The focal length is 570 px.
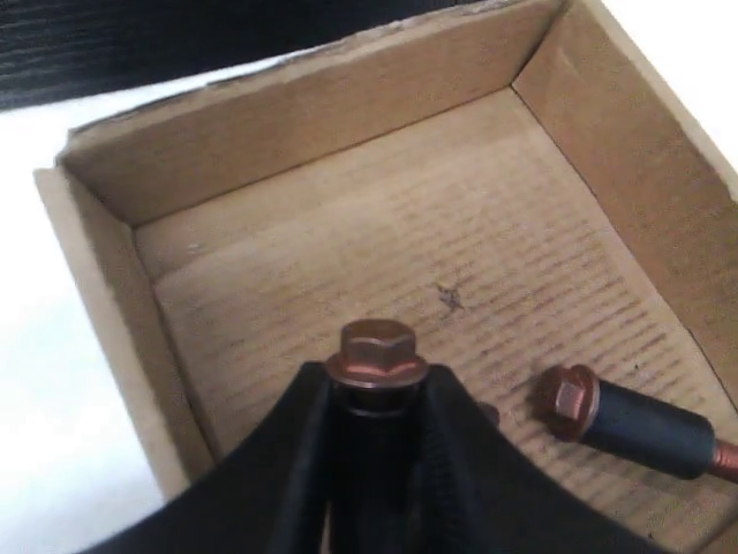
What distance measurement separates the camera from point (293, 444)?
0.272 ft

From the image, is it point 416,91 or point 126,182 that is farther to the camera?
point 416,91

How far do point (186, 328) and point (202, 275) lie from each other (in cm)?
1.5

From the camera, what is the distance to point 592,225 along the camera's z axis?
0.185 meters

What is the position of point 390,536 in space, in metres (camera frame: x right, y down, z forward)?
(0.004, 0.053, 0.107)

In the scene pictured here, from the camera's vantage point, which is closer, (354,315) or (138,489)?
(138,489)

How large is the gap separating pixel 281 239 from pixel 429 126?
0.209ft

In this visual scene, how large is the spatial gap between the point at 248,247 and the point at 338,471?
7.5cm

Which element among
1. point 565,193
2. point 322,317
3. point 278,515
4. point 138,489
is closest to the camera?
point 278,515

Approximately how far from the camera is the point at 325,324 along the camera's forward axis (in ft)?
0.515

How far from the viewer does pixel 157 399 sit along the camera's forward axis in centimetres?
10.7

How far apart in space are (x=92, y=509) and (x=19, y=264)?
0.210ft

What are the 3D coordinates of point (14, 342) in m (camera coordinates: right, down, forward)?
(-0.087, 0.022, 0.141)

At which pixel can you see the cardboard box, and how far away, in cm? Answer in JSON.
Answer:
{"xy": [110, 300], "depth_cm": 11.2}

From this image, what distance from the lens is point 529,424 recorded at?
0.517 feet

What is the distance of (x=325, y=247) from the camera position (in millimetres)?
165

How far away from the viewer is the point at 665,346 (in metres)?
0.174

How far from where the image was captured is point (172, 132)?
13.4 cm
